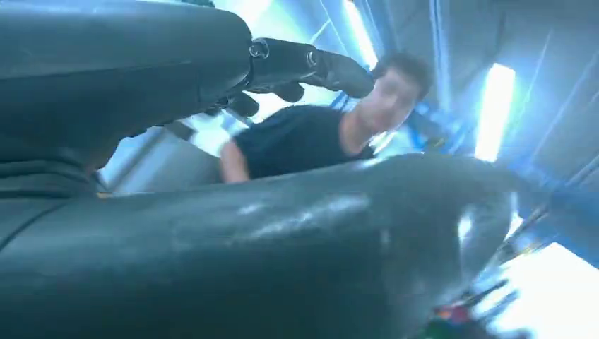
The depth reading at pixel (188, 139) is 955 mm.
